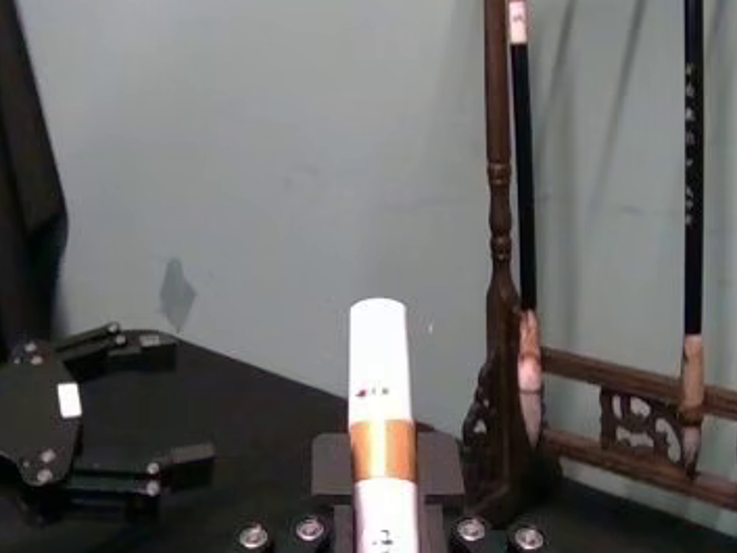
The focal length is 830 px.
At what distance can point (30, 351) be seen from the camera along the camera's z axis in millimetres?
376

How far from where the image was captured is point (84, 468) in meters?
0.34

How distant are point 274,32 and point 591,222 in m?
0.30

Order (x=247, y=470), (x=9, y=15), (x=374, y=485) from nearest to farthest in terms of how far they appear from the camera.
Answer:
(x=374, y=485) → (x=247, y=470) → (x=9, y=15)

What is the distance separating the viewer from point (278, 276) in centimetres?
70.0

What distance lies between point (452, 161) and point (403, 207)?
0.06 metres

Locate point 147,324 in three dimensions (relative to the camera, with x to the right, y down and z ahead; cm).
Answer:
(-23.8, 5.1, 88.6)

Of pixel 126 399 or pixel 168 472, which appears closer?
pixel 168 472

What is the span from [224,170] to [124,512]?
16.91 inches

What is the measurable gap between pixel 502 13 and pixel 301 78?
25.8cm

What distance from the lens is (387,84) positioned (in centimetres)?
56.2

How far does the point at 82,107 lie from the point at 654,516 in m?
0.70

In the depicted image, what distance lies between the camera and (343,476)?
15.2cm

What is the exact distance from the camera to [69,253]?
98.8 centimetres

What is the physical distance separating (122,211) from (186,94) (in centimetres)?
19.3

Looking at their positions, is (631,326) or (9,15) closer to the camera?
(631,326)

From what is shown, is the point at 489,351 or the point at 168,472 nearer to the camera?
the point at 168,472

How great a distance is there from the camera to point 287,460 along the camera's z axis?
0.57 m

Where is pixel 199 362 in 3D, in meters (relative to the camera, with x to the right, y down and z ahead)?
(-0.156, 0.078, 0.766)

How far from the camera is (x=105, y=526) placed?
0.50m

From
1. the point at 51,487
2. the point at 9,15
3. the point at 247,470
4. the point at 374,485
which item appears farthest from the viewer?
the point at 9,15

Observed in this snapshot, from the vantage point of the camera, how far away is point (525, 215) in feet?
1.34

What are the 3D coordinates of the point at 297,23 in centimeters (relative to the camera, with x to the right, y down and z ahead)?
(-5.4, -19.3, 61.1)
